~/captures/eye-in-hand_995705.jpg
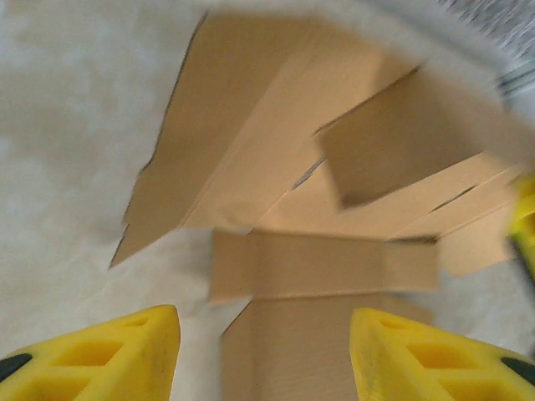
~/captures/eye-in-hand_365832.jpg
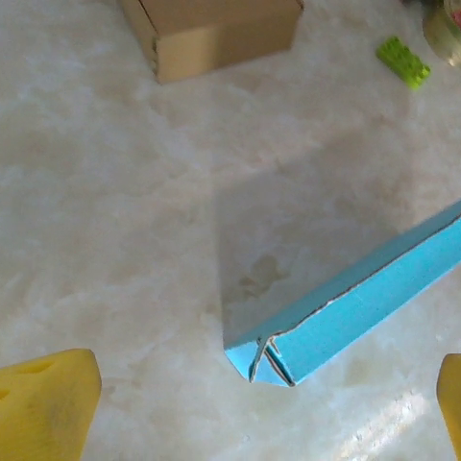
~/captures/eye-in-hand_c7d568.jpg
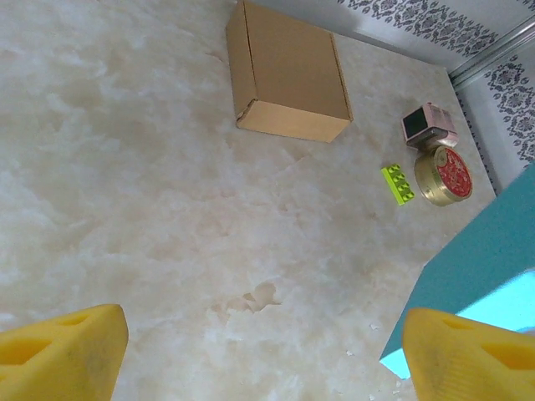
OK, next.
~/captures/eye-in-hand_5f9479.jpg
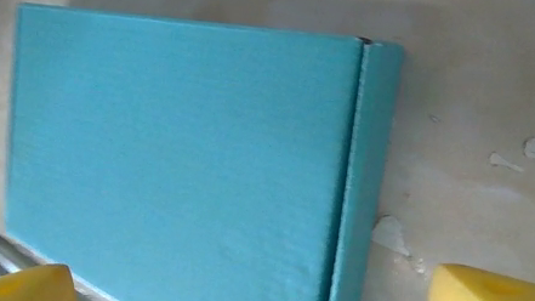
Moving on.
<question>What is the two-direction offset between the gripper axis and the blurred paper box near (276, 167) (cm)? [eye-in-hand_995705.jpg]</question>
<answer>0.6 right, then 1.1 up</answer>
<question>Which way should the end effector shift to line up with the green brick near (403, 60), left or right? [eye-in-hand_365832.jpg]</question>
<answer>right</answer>
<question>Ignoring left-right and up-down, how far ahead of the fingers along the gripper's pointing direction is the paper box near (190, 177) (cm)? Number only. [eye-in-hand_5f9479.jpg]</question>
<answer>8.6</answer>
